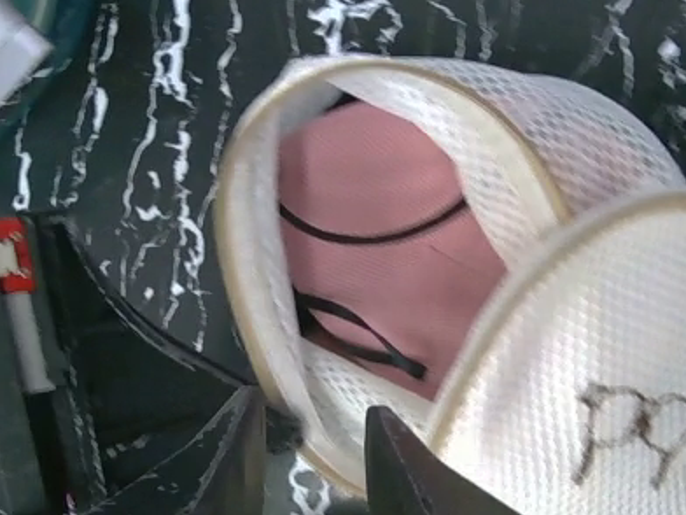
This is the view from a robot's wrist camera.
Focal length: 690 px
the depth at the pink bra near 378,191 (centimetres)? 25.7 centimetres.
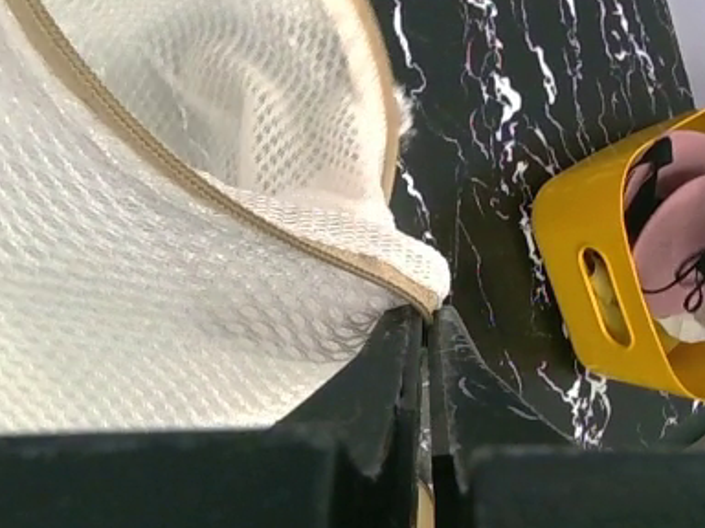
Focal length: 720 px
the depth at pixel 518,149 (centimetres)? 59.4 centimetres.
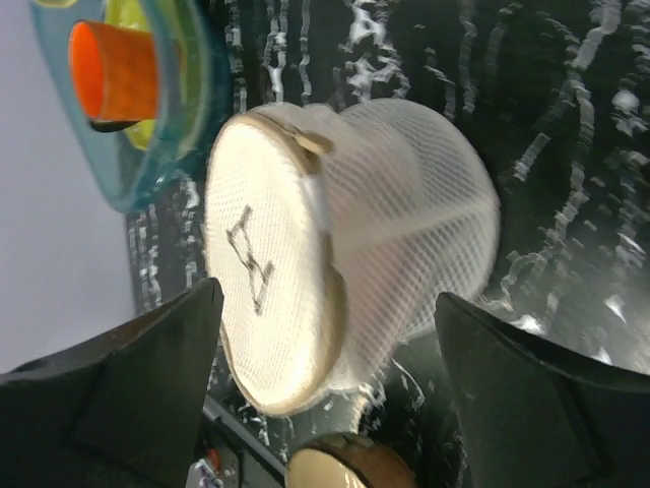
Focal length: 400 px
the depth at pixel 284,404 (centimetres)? 20.1 centimetres.
